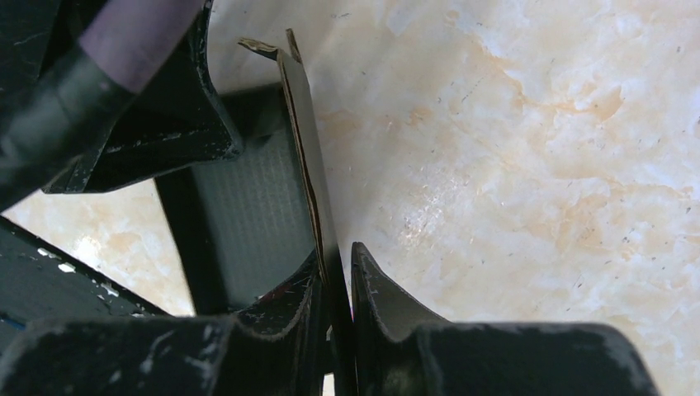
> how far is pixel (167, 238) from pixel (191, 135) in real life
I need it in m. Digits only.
0.117
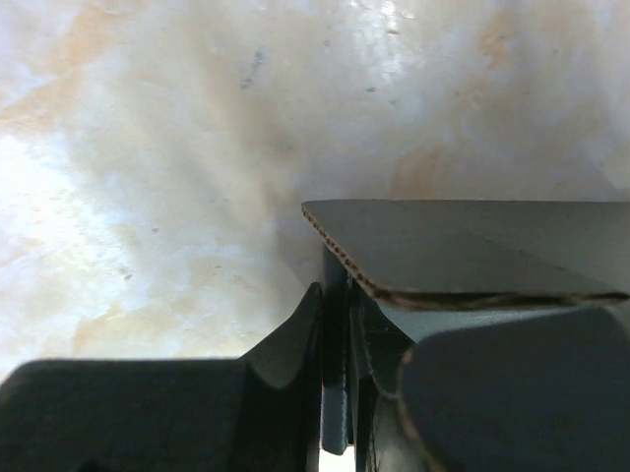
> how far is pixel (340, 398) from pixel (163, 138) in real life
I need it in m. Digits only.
0.095
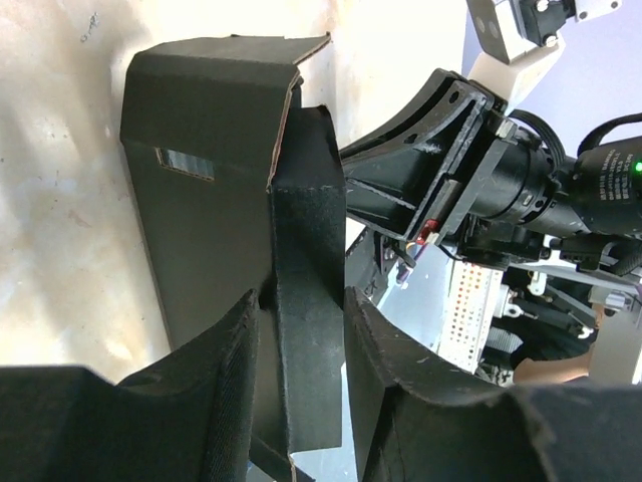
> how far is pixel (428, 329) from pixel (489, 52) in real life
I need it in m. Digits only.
0.691
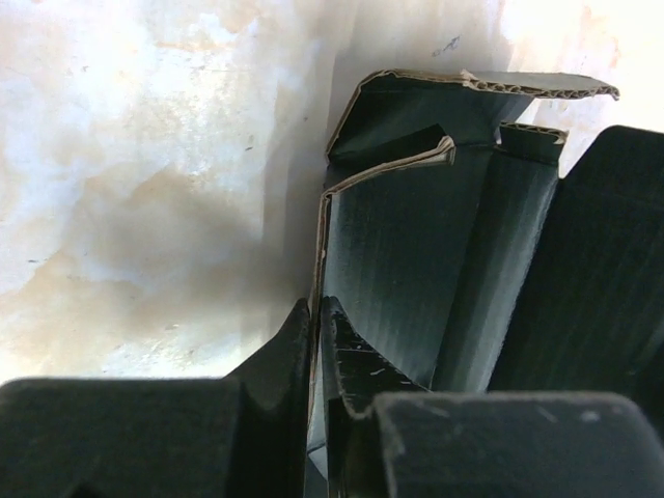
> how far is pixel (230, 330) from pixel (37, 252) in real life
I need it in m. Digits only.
0.060
